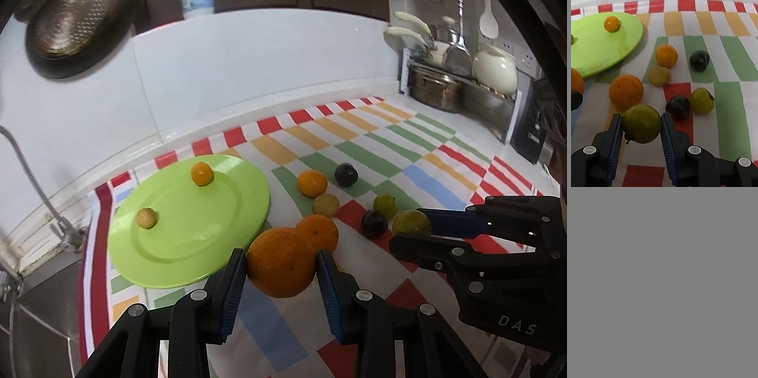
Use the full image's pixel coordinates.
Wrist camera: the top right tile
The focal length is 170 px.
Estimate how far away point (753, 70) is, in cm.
21.1
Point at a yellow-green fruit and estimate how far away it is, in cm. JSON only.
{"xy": [701, 100], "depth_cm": 16.9}
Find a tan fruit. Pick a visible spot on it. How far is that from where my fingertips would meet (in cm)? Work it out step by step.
Where the fingertips would meet: pixel (643, 119), depth ≈ 12.9 cm
Tan fruit: pixel (659, 76), depth ≈ 20.9 cm
Forward = object depth - fingertip depth = 20.9 - 12.9 = 8.0 cm
Right of the fingertips ≈ 2.1 cm
Down from the fingertips ≈ -3.2 cm
Distance = √(forward² + right² + down²) = √(8.0² + 2.1² + (-3.2)²) = 8.9 cm
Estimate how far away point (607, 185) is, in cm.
6.3
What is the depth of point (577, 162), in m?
0.07
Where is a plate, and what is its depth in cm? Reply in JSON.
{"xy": [595, 51], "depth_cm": 29.4}
